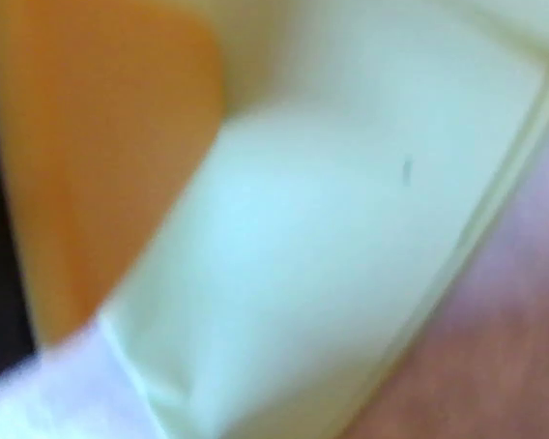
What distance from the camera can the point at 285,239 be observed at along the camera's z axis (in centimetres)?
8.3

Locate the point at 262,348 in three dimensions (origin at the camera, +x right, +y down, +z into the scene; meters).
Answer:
(-0.001, 0.018, 0.089)

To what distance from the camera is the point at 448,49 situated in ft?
0.219

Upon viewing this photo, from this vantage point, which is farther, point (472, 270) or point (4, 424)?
point (4, 424)

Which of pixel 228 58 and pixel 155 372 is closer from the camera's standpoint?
pixel 228 58

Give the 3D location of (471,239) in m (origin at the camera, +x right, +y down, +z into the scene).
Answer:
(0.022, 0.003, 0.070)

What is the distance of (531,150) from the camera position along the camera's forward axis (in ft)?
0.212

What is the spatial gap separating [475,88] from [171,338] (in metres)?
0.058

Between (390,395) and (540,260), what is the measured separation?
2.6 cm

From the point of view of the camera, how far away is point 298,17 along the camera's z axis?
0.245 ft

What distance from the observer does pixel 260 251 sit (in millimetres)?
85

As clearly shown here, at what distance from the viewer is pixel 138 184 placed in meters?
0.068

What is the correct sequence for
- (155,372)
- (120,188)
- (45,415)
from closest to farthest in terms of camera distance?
(120,188), (155,372), (45,415)

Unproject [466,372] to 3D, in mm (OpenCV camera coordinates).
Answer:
(23, 18, 73)

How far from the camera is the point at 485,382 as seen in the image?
0.236ft

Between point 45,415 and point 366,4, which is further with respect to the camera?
point 45,415

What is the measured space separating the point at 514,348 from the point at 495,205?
1.7 centimetres

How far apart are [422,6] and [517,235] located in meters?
0.027

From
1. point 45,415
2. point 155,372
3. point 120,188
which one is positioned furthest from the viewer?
point 45,415

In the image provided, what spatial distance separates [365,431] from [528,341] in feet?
0.085

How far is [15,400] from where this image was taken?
12.9 centimetres

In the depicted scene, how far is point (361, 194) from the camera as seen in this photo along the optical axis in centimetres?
7.6

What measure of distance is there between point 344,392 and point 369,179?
2.8 centimetres
